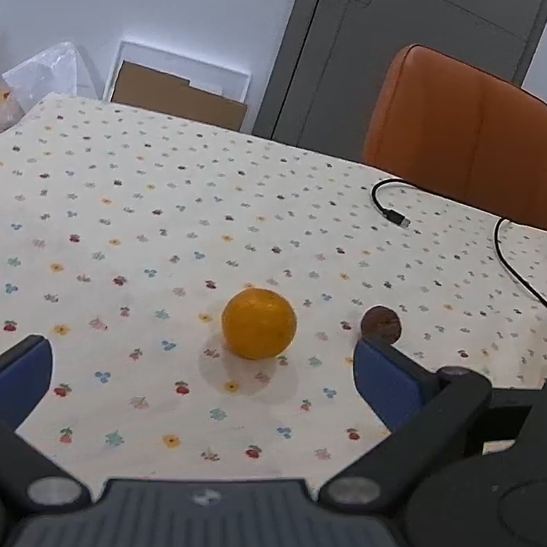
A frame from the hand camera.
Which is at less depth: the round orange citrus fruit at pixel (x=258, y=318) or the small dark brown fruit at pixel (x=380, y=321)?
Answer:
The round orange citrus fruit
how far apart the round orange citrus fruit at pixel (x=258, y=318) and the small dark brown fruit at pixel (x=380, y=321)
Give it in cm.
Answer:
9.2 cm
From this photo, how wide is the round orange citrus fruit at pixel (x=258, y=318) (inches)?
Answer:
1.5 in
